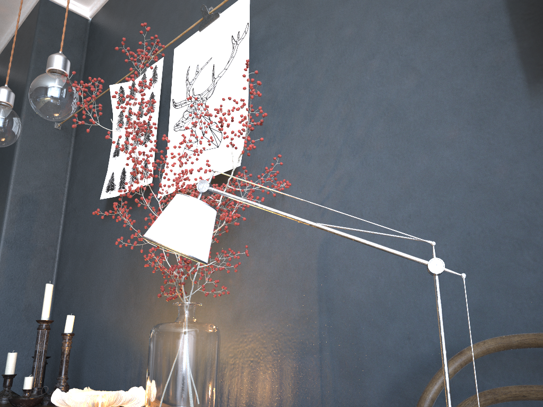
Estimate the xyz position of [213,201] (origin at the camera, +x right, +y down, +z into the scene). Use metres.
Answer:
(-0.14, -0.02, 1.18)

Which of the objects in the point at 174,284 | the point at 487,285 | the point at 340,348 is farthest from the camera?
the point at 174,284

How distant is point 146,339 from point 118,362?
8.7 inches

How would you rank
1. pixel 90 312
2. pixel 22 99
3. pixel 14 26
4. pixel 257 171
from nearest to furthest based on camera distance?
pixel 257 171 < pixel 90 312 < pixel 22 99 < pixel 14 26

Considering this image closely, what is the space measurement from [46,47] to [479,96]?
2613 millimetres

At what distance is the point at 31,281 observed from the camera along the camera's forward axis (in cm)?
246

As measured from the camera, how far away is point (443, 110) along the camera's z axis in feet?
3.57

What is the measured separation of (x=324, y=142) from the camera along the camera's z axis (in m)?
1.33

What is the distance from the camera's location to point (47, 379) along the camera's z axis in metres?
2.36

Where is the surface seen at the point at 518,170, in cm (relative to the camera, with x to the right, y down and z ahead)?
(49, -8, 94)

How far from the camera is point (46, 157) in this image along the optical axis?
2.66 meters

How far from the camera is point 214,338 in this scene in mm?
1170

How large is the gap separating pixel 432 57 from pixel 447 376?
0.79 meters

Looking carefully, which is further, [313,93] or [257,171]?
[257,171]

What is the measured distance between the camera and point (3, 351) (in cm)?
231

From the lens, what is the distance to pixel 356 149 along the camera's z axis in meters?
1.25

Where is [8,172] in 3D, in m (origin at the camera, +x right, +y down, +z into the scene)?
(-1.43, -0.21, 2.56)

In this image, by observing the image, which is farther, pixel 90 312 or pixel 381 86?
pixel 90 312

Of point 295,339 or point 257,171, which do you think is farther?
point 257,171

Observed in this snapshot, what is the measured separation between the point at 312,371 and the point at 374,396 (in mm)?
187

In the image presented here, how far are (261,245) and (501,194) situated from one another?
2.31 ft

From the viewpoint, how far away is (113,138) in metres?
2.15

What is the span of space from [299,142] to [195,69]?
590 millimetres
